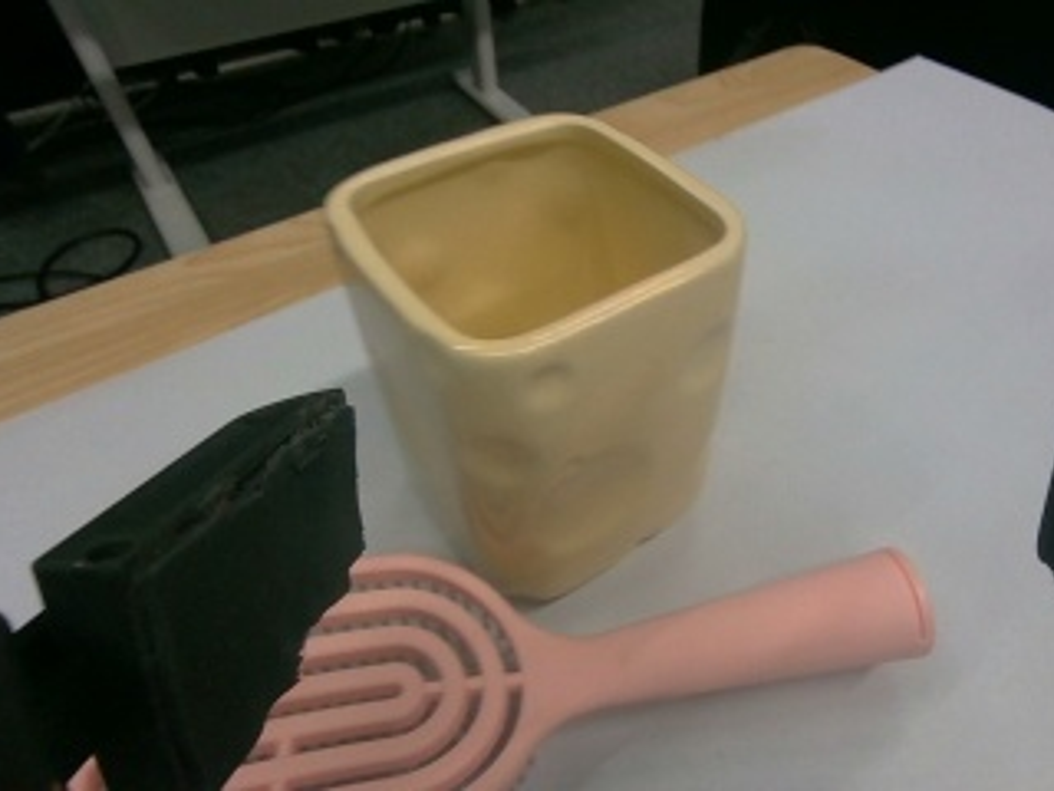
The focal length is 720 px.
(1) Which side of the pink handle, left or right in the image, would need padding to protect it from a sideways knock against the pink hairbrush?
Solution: left
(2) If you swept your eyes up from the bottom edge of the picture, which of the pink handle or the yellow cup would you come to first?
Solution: the pink handle
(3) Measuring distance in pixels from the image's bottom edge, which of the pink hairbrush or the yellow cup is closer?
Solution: the pink hairbrush
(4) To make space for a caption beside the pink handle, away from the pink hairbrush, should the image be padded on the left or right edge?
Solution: right
